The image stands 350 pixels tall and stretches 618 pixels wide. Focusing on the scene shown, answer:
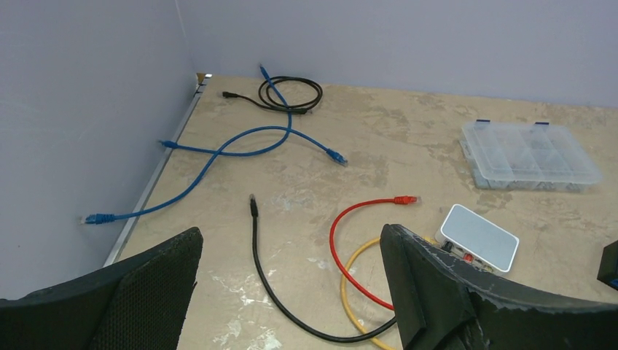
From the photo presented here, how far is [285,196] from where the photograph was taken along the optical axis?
1.692 ft

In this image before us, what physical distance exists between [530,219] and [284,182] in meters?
0.408

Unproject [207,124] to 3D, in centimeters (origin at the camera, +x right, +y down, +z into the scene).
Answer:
(-21.1, -10.6, 61.9)

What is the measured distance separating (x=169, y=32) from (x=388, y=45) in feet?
1.447

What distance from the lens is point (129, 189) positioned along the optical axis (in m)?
0.517

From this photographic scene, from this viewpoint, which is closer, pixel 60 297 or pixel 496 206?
pixel 60 297

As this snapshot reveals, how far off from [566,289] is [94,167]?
2.251 feet

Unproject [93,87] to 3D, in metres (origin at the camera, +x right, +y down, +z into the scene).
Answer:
(-0.303, -0.124, 0.426)

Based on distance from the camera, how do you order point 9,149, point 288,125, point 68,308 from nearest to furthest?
point 68,308 → point 9,149 → point 288,125

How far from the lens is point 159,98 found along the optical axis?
589 millimetres

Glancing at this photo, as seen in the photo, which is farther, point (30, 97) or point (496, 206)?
point (496, 206)

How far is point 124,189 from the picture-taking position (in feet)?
1.659

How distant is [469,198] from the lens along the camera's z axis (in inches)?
20.81

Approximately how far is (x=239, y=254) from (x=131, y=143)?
0.874 feet

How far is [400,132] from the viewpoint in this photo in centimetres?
62.8

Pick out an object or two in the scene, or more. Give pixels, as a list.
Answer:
- coiled black cable [318, 90]
- blue cable [98, 217]

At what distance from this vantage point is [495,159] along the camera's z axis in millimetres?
538

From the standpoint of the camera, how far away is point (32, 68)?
338mm
